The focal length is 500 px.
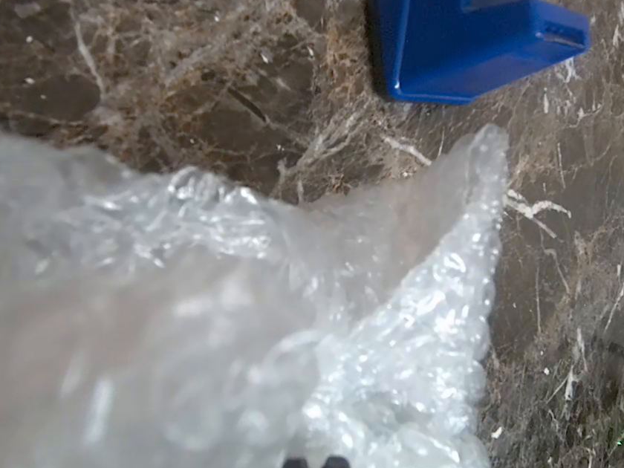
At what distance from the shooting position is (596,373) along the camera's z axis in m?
0.332

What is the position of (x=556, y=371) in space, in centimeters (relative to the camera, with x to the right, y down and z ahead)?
(14.3, 7.5, 29.8)

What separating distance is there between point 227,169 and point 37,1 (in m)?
0.067

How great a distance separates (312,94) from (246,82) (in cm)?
2.9

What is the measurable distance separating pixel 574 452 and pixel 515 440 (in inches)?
2.78

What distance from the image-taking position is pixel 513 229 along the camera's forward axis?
10.73 inches

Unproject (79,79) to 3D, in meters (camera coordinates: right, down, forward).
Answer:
(-0.063, -0.040, 0.134)

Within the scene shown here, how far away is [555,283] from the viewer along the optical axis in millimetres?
301

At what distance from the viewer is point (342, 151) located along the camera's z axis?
0.639ft

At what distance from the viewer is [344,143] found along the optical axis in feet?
0.639

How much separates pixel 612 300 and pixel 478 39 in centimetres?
26.0

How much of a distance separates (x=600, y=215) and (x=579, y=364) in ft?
0.323

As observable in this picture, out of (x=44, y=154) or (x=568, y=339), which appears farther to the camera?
(x=568, y=339)

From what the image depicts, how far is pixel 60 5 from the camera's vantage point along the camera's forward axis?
0.131 meters

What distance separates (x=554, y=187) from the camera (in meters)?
0.304

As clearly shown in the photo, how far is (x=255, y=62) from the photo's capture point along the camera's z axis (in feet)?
0.557

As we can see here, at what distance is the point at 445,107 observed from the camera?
0.236 metres

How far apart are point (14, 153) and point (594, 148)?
1.148 feet

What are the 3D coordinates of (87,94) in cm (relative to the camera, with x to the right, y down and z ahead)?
(-6.2, -3.6, 13.5)
